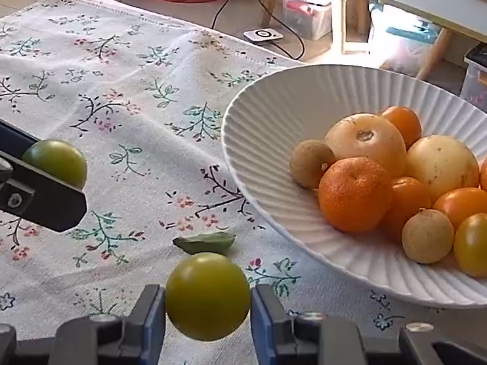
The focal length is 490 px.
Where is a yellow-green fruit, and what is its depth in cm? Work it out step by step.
Position in the image: (207, 297)
Endpoints: (207, 253), (207, 341)
Span in pixels = 341 - 253 = 88 px
Physical span ≈ 2.6 cm
Distance = focal length · physical span / span in pixels = 490 · 2.6 / 88 = 14.5 cm
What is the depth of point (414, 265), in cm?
22.2
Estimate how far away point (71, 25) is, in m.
0.460
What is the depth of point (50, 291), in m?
0.229
